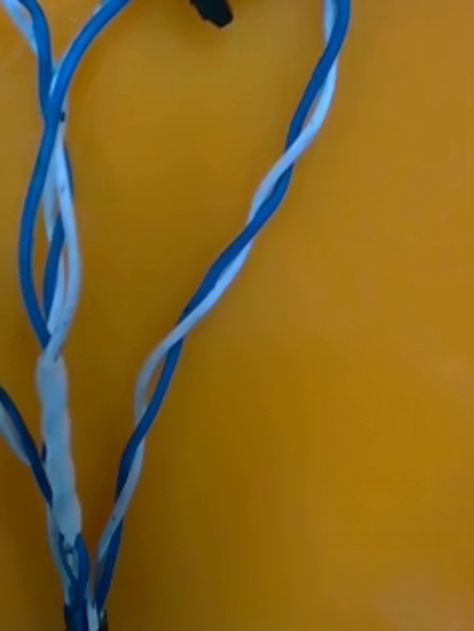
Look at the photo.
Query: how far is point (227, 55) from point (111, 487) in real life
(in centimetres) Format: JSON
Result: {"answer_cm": 4.7}
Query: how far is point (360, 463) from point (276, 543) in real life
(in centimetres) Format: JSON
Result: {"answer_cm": 1.4}
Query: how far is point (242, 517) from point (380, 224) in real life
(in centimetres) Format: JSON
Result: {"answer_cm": 3.6}
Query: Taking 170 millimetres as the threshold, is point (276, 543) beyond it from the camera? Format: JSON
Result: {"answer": false}
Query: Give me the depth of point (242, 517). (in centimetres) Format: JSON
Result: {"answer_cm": 9.0}
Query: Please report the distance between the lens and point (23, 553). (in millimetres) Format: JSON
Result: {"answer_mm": 88}
